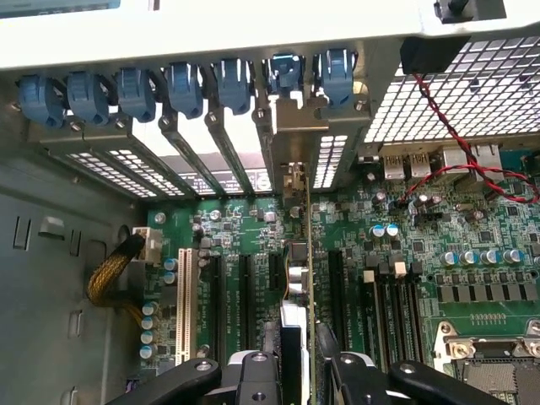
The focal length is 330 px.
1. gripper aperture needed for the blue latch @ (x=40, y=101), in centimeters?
1.4 centimeters
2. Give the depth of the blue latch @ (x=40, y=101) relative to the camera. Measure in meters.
0.132 meters
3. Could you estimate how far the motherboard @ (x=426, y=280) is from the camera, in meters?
0.222 meters
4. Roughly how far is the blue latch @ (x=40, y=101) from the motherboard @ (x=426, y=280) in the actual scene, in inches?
9.3 inches
